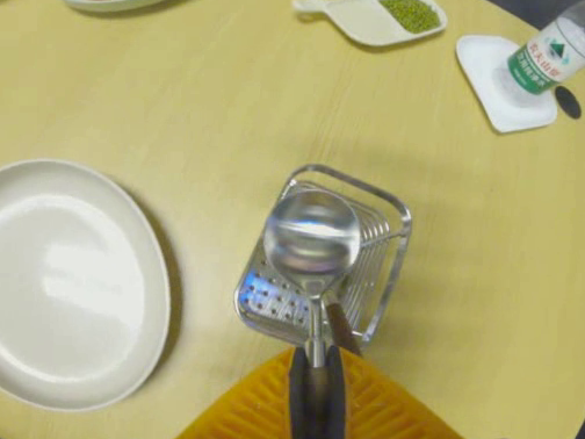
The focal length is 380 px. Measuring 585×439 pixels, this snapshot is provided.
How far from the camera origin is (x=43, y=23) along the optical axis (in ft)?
0.99

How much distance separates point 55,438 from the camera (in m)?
0.24

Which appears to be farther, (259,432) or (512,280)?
(512,280)

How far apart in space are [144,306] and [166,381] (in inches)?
2.95

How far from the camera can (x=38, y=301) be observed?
25.0 centimetres

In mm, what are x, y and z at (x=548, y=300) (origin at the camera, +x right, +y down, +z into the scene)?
(261, 100, 321)

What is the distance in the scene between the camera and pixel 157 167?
294 mm

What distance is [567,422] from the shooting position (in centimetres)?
30.2

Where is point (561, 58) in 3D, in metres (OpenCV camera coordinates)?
(0.242, -0.166, 0.252)

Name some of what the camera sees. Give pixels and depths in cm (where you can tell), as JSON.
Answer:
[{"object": "coaster", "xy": [495, 88], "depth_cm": 35.3}, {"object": "table", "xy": [223, 107], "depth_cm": 31.2}, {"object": "wire cutlery holder", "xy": [375, 259]}, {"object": "divided tray", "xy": [373, 1], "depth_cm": 35.4}, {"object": "tilted bottle", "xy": [573, 42], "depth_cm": 23.0}, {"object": "spoon", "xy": [312, 249], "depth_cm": 16.8}]

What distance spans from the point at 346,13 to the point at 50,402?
49.6 cm

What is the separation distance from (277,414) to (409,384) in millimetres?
239

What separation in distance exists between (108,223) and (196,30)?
0.745 feet

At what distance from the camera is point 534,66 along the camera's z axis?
0.28 meters

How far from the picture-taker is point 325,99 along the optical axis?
0.33 meters

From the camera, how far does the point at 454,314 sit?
30.5 centimetres

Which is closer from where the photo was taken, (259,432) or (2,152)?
(259,432)

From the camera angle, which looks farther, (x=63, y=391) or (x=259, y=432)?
(x=63, y=391)
